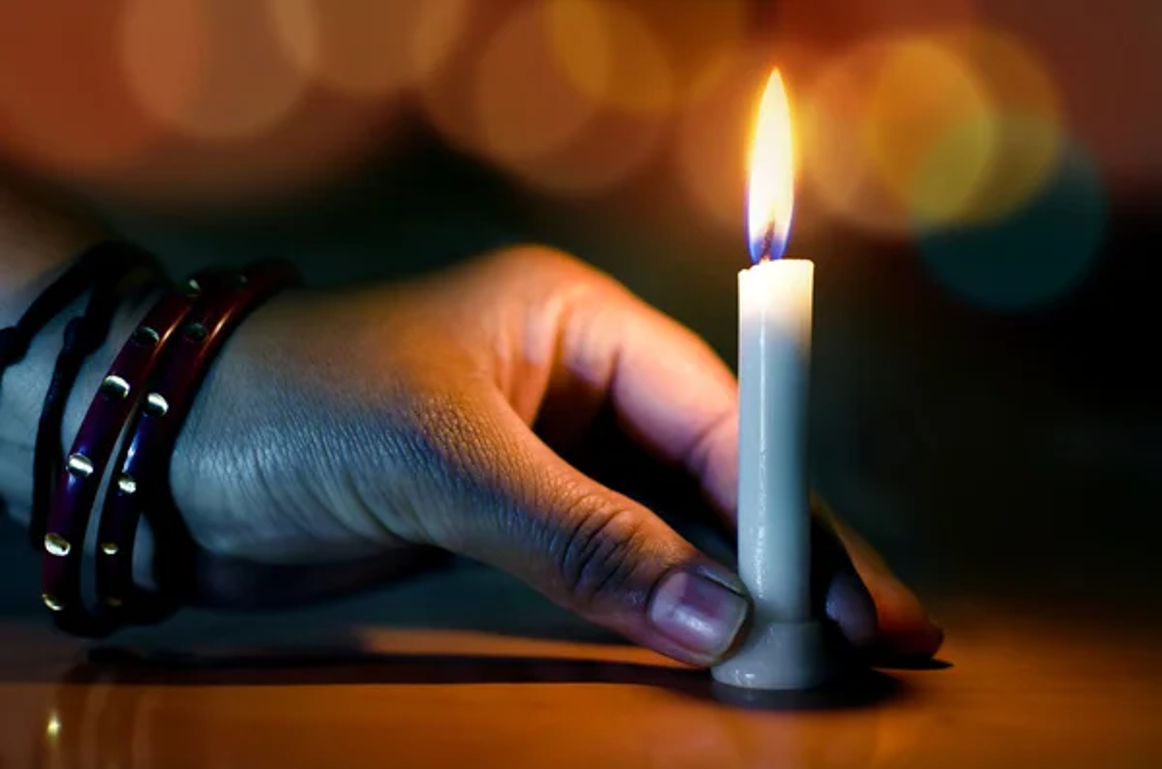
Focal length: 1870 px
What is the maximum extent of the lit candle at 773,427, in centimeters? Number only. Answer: 11.6
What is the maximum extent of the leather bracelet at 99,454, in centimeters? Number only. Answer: 7.3
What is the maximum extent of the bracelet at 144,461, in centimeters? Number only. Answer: 7.9
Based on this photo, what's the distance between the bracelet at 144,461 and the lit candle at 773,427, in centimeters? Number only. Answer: 13.0
